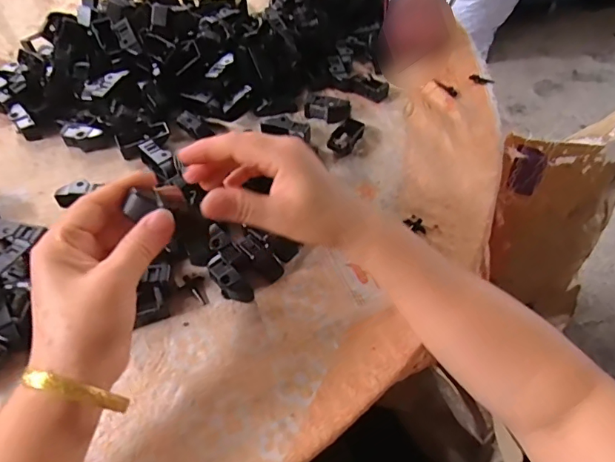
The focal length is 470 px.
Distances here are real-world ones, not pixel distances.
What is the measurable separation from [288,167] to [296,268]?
0.116m

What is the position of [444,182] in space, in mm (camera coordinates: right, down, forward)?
(132, -47, 456)

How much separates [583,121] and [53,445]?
5.109 ft

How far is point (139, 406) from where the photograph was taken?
32.1 centimetres

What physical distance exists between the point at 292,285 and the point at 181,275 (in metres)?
0.091

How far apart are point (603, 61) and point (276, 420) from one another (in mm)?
1677

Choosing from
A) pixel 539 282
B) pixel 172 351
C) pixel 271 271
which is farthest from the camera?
pixel 539 282

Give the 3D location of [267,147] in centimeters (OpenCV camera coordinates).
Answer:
(-2.7, -5.4, 30.9)

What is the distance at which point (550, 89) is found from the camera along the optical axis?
58.44 inches

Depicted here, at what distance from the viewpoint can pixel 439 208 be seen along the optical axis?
436mm

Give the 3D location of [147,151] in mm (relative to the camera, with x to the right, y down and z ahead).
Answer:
(-150, -74, 440)

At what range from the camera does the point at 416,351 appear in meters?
0.355

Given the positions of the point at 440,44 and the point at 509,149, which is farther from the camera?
the point at 509,149

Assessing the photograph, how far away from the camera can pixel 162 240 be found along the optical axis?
0.276 meters

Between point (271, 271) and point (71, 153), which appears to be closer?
point (271, 271)

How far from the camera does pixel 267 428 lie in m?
0.315

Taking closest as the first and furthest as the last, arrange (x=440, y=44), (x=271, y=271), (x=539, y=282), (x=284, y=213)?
(x=284, y=213), (x=271, y=271), (x=440, y=44), (x=539, y=282)

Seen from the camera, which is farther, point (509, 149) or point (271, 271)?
point (509, 149)

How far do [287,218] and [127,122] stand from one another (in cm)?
25.1

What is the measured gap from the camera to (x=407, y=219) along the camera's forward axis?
1.398ft

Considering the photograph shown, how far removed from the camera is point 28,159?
0.461m

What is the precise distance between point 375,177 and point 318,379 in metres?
0.208

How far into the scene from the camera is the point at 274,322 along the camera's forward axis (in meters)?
0.364
